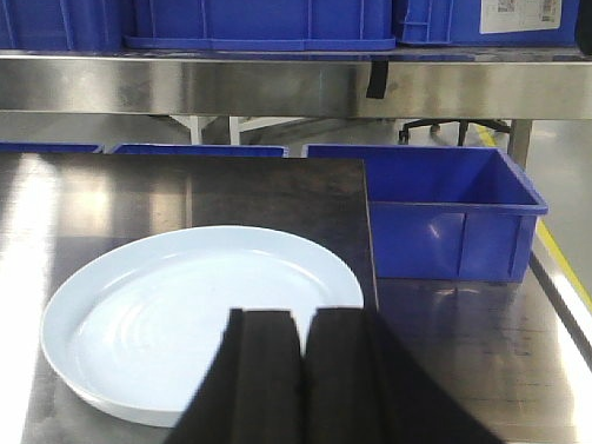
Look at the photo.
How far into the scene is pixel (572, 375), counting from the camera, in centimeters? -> 91.4 cm or so.
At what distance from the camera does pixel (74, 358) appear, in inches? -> Estimated at 12.8 in.
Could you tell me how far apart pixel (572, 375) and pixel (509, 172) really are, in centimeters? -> Looks like 50.0 cm.
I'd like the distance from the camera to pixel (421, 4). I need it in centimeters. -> The camera is 72.2 cm from pixel (421, 4).
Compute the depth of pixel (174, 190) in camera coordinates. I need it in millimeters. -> Estimated at 547 mm.
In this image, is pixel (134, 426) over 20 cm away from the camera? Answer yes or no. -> Yes
